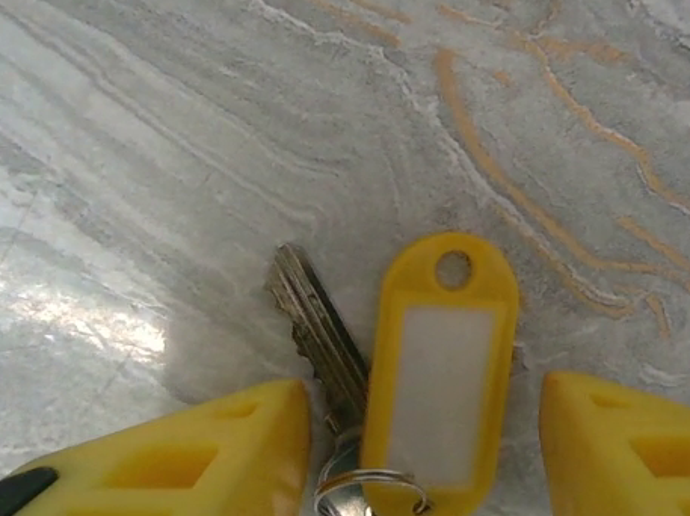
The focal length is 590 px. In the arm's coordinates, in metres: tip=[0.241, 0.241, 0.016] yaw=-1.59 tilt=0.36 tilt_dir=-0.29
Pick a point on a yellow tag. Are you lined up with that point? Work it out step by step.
Yellow tag: at (441, 380)
Where the gripper would land: (425, 404)
Offset right in the image ~ 0.003 m
Offset up in the image ~ 0.004 m
Image right, in the arm's axes = (cos(yaw), sin(yaw)) = (cos(-1.59), sin(-1.59)) = (-0.019, -1.000)
Image up, in the arm's axes = (-sin(yaw), cos(yaw)) = (1.000, -0.019)
Move = offset right * image right + offset up * image up = 0.003 * (-0.019, -1.000) + 0.004 * (1.000, -0.019) = (0.004, -0.003) m
Target = tip + move = (0.241, 0.241) + (0.004, -0.003) = (0.245, 0.238) m
Distance to move = sqrt(0.004**2 + (-0.003)**2) = 0.005 m
Lined up (within 0.02 m)? 0.005 < 0.02, so yes
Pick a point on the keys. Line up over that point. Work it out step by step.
Keys: at (317, 329)
Where the gripper would land: (425, 404)
Offset right in the image ~ -0.016 m
Offset up in the image ~ 0.013 m
Image right, in the arm's axes = (cos(yaw), sin(yaw)) = (cos(-1.59), sin(-1.59)) = (-0.019, -1.000)
Image up, in the arm's axes = (-sin(yaw), cos(yaw)) = (1.000, -0.019)
Move = offset right * image right + offset up * image up = -0.016 * (-0.019, -1.000) + 0.013 * (1.000, -0.019) = (0.013, 0.016) m
Target = tip + move = (0.241, 0.241) + (0.013, 0.016) = (0.254, 0.257) m
Distance to move = sqrt(0.013**2 + 0.016**2) = 0.021 m
Lined up already (within 0.02 m)? 0.021 >= 0.02, so no
